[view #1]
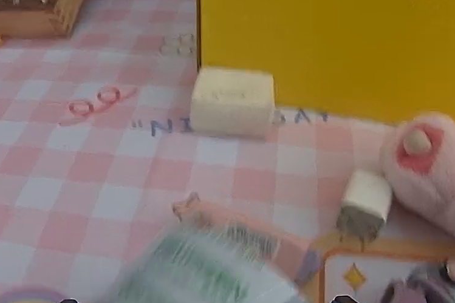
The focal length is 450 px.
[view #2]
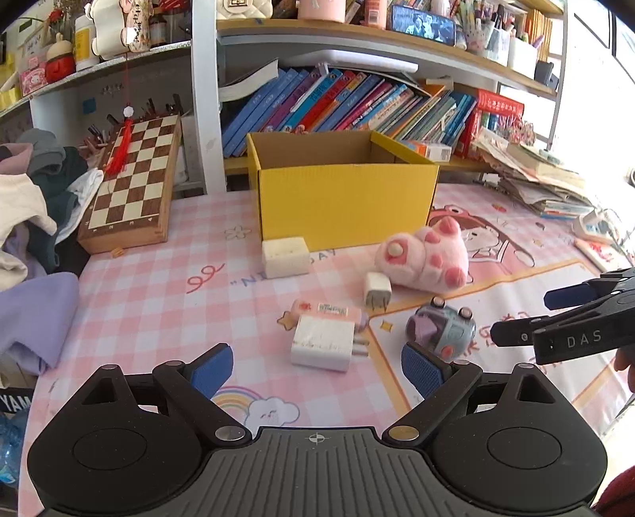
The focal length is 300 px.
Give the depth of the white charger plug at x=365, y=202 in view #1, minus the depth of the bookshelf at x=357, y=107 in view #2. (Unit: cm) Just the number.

-33.3

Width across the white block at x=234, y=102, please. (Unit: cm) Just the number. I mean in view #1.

5.5

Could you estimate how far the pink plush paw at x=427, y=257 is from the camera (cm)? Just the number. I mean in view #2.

29.4

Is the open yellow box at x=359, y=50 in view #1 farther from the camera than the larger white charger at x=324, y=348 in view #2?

Yes.

